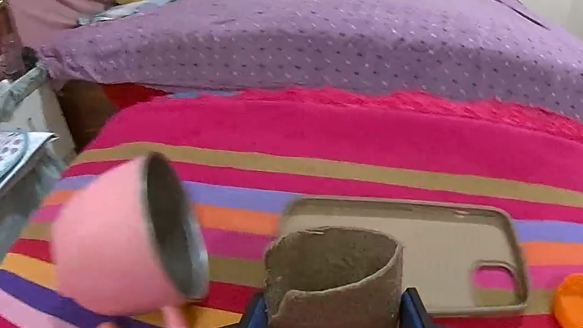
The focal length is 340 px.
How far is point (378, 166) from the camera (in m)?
0.242
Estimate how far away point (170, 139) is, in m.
0.260
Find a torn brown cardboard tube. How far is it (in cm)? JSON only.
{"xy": [334, 306], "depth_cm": 9.5}
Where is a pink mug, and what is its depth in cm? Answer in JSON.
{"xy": [129, 250], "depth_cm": 12.3}
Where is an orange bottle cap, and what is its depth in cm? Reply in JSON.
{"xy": [582, 312], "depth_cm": 15.9}
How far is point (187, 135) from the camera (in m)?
0.263
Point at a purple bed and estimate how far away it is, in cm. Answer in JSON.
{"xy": [334, 40], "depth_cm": 75.8}
